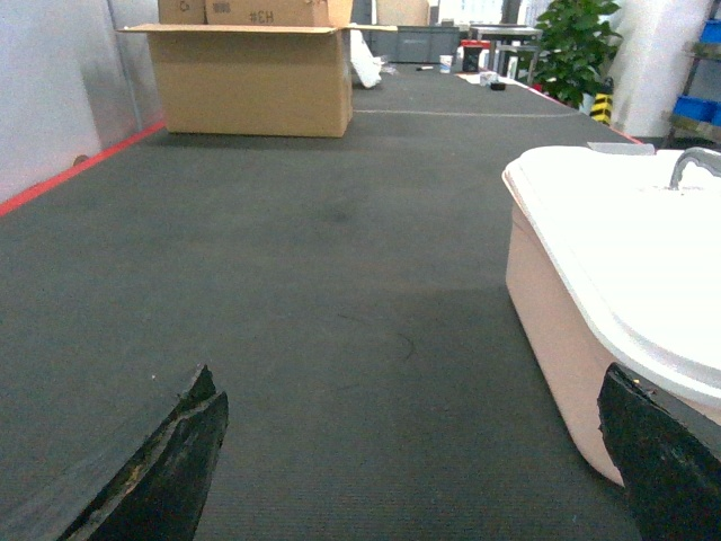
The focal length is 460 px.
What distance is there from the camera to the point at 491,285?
54.1 centimetres

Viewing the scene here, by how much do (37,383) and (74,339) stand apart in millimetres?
61

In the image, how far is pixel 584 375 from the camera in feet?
0.988

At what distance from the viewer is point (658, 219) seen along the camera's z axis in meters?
0.325

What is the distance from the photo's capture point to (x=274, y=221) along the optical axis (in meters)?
0.704

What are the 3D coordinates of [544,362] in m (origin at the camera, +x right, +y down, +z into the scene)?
(0.147, 0.068, 0.384)

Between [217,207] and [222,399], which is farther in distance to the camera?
[217,207]

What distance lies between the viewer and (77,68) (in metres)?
0.961

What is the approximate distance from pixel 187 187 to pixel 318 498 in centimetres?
67.8

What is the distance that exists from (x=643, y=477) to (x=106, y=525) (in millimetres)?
92

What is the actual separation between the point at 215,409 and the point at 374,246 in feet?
1.788

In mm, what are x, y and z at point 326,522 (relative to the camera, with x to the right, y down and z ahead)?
(-29, 156, 293)

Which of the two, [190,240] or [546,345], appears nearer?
[546,345]

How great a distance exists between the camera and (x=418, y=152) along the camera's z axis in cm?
104.4

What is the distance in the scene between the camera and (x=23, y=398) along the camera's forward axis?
38.0 cm

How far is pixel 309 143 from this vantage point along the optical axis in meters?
1.095

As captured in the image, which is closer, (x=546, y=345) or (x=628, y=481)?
(x=628, y=481)
